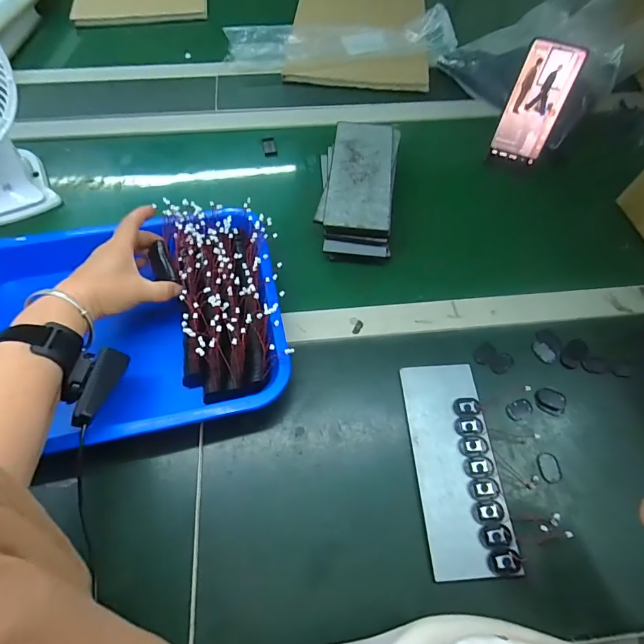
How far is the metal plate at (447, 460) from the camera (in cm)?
38.4
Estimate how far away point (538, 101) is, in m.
0.55
